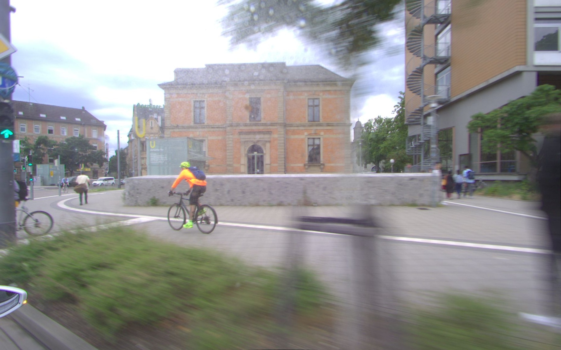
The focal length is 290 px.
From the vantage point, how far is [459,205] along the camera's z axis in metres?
12.7

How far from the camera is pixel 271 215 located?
9.73 meters

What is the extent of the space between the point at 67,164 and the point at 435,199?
80226 millimetres

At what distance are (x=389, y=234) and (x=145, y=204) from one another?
11.6m

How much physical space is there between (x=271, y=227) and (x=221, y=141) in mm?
24589

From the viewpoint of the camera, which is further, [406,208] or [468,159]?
[468,159]

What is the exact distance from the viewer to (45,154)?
6623cm

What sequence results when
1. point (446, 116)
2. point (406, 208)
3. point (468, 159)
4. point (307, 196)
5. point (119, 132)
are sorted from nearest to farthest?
point (406, 208), point (307, 196), point (468, 159), point (446, 116), point (119, 132)

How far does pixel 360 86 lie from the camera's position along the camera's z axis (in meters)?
1.97

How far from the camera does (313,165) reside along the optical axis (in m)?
30.4

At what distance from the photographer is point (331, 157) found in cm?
3033

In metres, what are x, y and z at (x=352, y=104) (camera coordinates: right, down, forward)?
(0.50, -0.51, 2.00)

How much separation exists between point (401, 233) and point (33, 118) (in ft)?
296

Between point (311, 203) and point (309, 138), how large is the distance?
19.0 meters

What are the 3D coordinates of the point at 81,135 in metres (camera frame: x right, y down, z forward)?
(-48.11, -10.50, 69.16)

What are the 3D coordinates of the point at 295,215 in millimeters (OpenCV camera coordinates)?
(504, 1154, 9828)

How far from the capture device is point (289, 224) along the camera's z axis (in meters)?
8.07

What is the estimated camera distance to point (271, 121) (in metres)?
29.8

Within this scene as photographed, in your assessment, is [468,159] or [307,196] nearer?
[307,196]

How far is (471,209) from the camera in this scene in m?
10.9

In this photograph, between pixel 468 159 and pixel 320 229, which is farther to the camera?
pixel 468 159

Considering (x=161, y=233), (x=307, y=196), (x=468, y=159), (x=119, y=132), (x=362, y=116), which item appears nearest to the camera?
(x=362, y=116)

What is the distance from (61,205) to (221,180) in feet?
29.2
